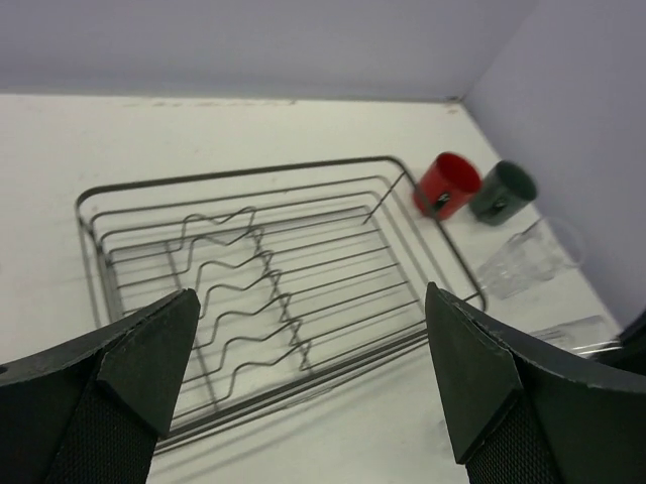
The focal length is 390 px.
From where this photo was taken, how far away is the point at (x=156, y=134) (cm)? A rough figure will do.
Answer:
57 cm
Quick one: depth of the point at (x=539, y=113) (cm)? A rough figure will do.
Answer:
82 cm
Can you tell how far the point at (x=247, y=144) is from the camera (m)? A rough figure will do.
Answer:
0.63 m
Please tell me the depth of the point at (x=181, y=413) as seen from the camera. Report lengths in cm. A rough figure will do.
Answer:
40 cm
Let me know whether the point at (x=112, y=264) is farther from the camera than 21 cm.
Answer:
yep
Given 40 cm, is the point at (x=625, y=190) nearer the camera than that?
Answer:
nope
